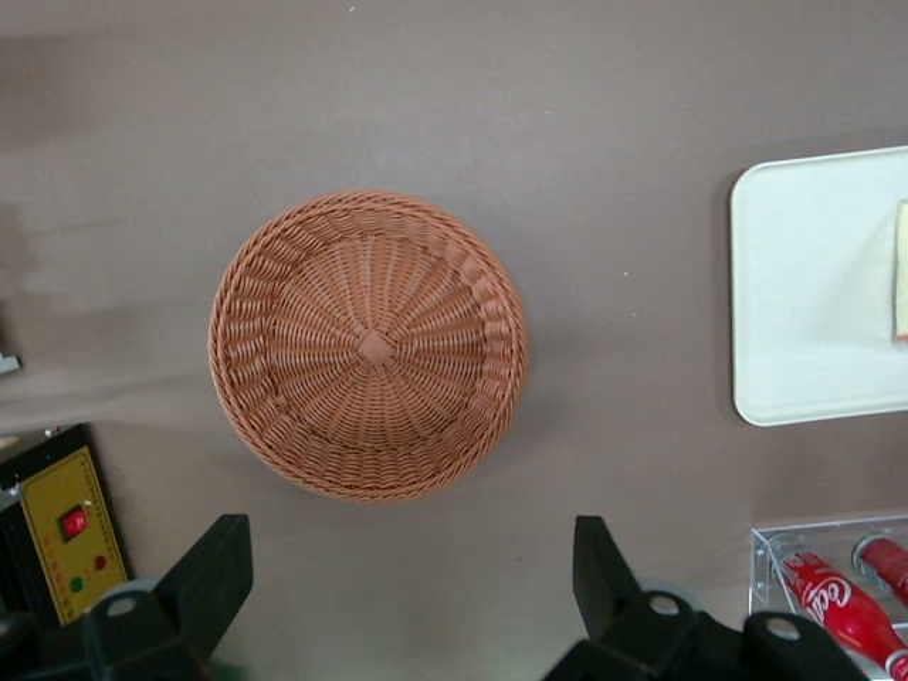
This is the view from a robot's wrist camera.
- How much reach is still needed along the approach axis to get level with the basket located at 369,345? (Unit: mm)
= 387
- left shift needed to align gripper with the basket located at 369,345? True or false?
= True.
